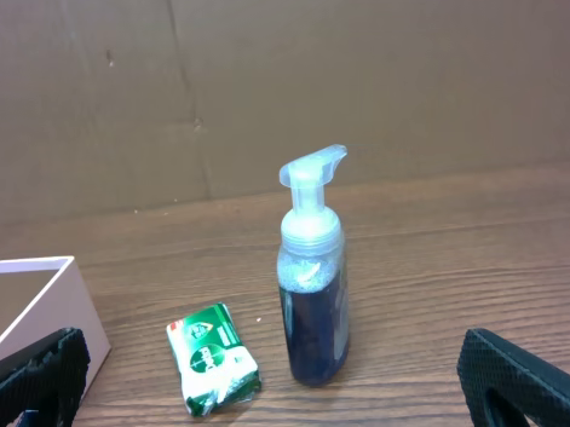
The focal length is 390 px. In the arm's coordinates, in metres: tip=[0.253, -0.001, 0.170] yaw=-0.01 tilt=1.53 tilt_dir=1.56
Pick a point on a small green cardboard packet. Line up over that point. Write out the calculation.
Small green cardboard packet: pixel (216, 362)
Where the gripper would land: below the image
Gap right in the image: about -0.060 m
Gap up in the image: about 0.144 m
Image right, in the arm's axes = (cos(yaw), sin(yaw)) = (cos(-0.01), sin(-0.01)) = (1.000, -0.010)
Image up, in the arm's axes = (-sin(yaw), cos(yaw)) = (0.010, 1.000)
Move = gap right * image right + gap up * image up = -0.060 * (1.000, -0.010) + 0.144 * (0.010, 1.000) = (-0.059, 0.145) m
Goal = tip + move = (0.253, -0.001) + (-0.059, 0.145) = (0.194, 0.144) m
Distance to move = sqrt((-0.059)^2 + 0.145^2) = 0.157 m
Already lined up (within 0.02 m)? 0.157 >= 0.02, so no
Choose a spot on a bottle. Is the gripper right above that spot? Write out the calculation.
Bottle: pixel (312, 258)
Where the gripper would land: below the image
Gap right in the image: about 0.020 m
Gap up in the image: about 0.152 m
Image right, in the arm's axes = (cos(yaw), sin(yaw)) = (cos(-0.01), sin(-0.01)) = (1.000, -0.010)
Image up, in the arm's axes = (-sin(yaw), cos(yaw)) = (0.010, 1.000)
Move = gap right * image right + gap up * image up = 0.020 * (1.000, -0.010) + 0.152 * (0.010, 1.000) = (0.022, 0.152) m
Goal = tip + move = (0.253, -0.001) + (0.022, 0.152) = (0.275, 0.151) m
Distance to move = sqrt(0.022^2 + 0.152^2) = 0.154 m
Lined up (within 0.02 m)? 0.154 >= 0.02, so no
